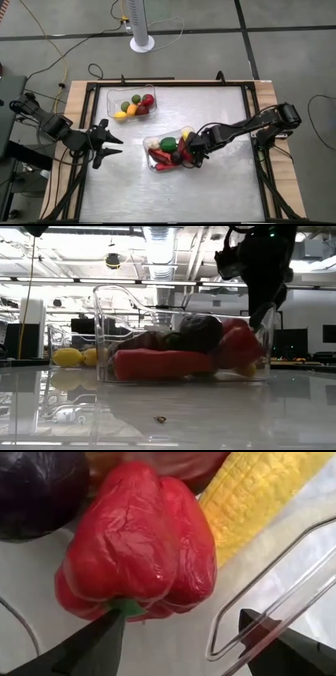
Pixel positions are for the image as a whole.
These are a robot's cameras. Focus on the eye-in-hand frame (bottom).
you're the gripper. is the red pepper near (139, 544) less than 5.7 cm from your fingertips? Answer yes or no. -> Yes
